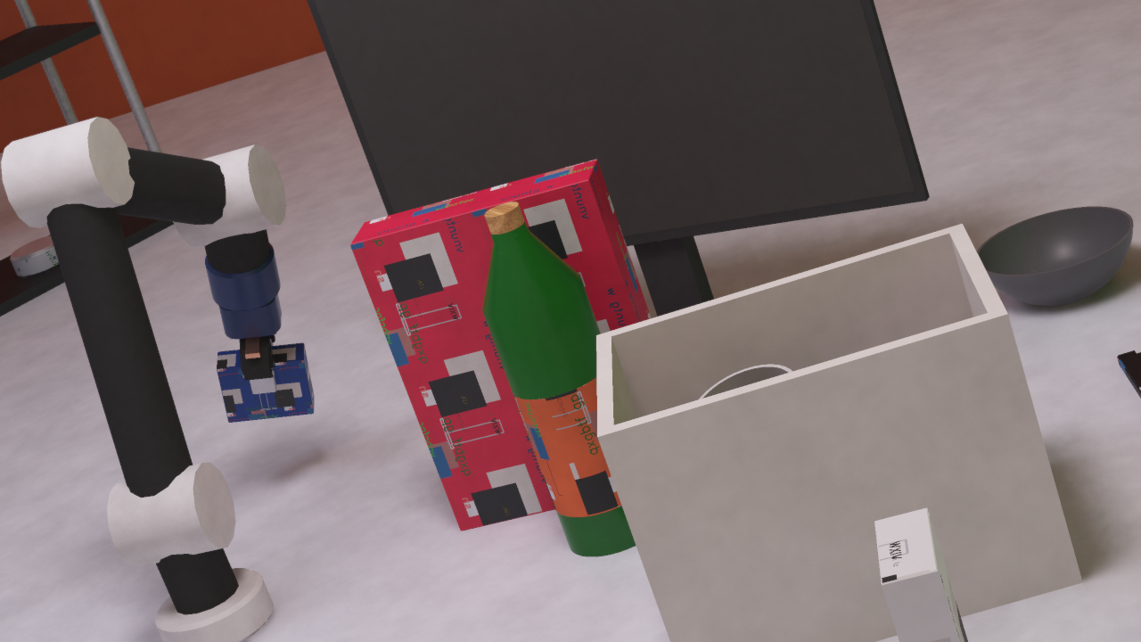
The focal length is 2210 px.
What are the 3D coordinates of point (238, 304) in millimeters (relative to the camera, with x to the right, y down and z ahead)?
(-321, -16, 2135)

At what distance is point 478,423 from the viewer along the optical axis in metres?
1.994

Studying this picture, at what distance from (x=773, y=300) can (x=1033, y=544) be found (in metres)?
0.284

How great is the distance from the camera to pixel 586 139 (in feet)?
7.142

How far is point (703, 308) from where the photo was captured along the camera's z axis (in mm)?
1734

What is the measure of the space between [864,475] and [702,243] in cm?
99.8

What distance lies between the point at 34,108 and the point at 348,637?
2.708m

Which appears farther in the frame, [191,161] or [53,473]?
[53,473]

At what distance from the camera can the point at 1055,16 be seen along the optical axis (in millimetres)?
2928

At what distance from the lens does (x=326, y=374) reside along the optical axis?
256.4cm

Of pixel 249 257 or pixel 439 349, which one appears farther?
pixel 249 257

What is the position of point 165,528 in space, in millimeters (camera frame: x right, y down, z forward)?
(-355, 182, 1936)

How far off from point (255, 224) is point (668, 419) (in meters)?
0.643

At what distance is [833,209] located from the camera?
6.888 feet

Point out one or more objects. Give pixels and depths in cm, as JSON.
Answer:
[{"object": "box", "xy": [268, 404], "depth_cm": 224.4}, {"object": "bowl", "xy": [1057, 251], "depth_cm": 214.2}]

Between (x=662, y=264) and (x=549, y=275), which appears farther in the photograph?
(x=662, y=264)

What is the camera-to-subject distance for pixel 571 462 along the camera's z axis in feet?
6.127

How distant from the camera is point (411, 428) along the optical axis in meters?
2.319
